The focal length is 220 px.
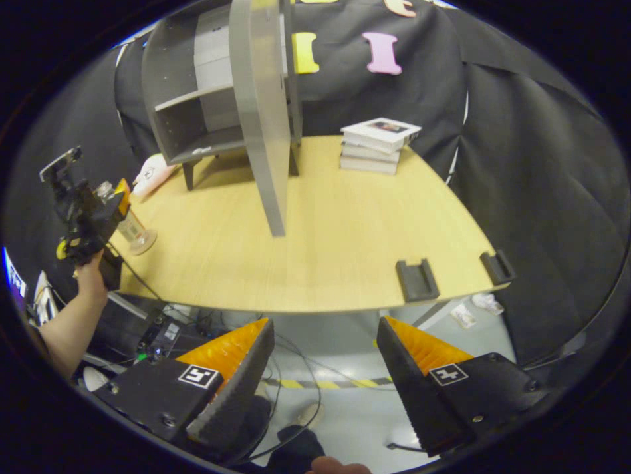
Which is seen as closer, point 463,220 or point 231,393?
point 231,393

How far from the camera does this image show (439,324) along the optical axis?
3.130 feet

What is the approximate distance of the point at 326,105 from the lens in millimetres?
757

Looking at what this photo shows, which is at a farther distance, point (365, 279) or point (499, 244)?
point (499, 244)

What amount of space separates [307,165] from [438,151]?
798 mm

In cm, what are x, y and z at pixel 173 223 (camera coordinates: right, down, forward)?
(-36.4, -4.2, 46.0)

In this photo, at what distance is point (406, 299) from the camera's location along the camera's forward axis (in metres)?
0.273

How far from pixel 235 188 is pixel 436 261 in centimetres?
52.2

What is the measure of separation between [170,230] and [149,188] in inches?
12.20

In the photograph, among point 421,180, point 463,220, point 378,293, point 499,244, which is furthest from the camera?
point 499,244

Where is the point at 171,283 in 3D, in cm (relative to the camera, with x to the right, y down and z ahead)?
(-27.7, 10.0, 33.1)

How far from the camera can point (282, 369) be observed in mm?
826

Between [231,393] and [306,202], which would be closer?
[231,393]

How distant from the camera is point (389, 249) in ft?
1.186

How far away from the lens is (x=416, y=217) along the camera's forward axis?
0.415 metres

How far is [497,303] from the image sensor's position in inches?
36.48

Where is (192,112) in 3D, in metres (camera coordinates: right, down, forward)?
(-0.407, -0.465, 0.498)

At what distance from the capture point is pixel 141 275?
1.133 ft

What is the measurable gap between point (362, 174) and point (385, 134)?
14.6 centimetres

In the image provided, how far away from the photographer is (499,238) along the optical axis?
74.6 centimetres

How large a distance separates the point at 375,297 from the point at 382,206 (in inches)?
9.55

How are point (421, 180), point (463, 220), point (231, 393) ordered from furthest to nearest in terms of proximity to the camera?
point (421, 180), point (463, 220), point (231, 393)

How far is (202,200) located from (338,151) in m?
0.460
